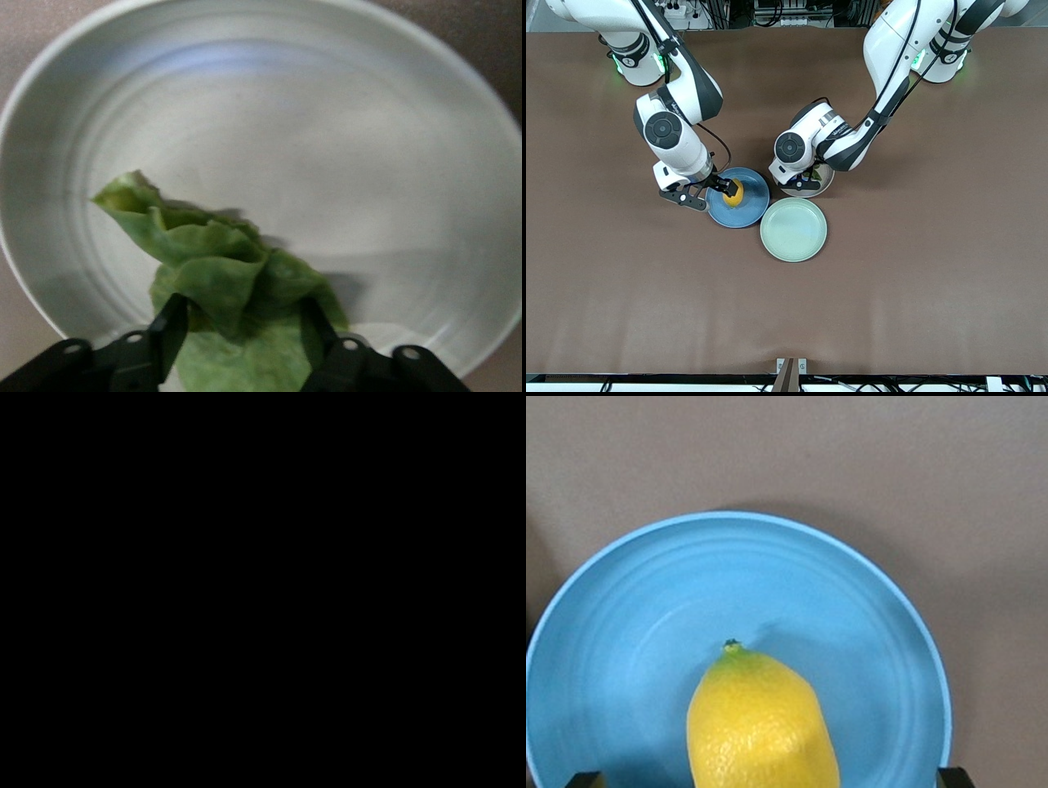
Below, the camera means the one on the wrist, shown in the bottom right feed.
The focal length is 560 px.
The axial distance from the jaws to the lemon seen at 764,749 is 5 cm.
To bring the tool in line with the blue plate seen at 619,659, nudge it left.
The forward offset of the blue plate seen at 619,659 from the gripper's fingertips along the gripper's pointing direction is 11 cm.
